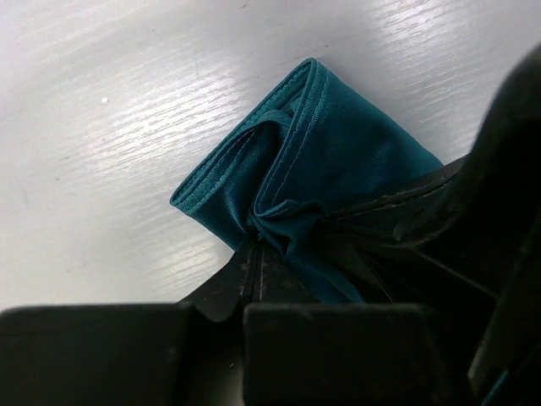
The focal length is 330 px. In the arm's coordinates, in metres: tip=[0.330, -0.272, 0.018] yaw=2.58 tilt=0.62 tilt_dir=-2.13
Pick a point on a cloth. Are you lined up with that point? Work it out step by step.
Cloth: pixel (314, 148)
Going straight down, the gripper lands at: (260, 240)
Error right in the image: about 0.021 m
Error up in the image: about 0.043 m
Image right, in the arm's axes = (cos(yaw), sin(yaw)) = (cos(2.58), sin(2.58)) = (-0.846, 0.533)
Image up, in the arm's axes = (-sin(yaw), cos(yaw)) = (-0.533, -0.846)
Move = error right * image right + error up * image up = 0.021 * (-0.846, 0.533) + 0.043 * (-0.533, -0.846) = (-0.041, -0.025) m
New position = tip + move = (0.330, -0.272) + (-0.041, -0.025) = (0.289, -0.297) m
Distance to move = sqrt((-0.041)^2 + (-0.025)^2) = 0.048 m
Lined up (within 0.02 m)? 0.048 >= 0.02, so no
